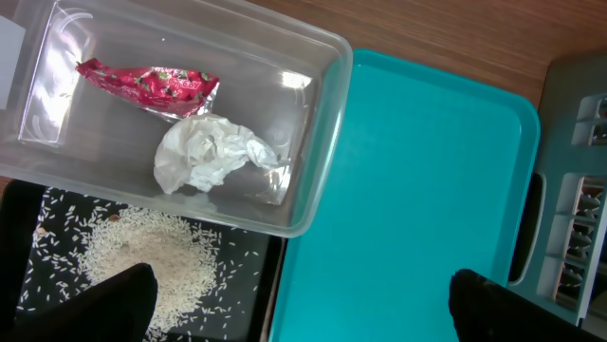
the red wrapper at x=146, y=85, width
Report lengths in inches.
1.6 in, roughly.

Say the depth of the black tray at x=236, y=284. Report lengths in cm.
Estimated at 36.5 cm.

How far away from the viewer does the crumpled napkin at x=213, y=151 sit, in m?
About 0.328 m.

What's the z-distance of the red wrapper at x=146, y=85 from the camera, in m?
Looks like 0.312 m.

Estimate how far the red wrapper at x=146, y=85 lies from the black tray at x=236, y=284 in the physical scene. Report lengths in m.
Approximately 0.242 m.

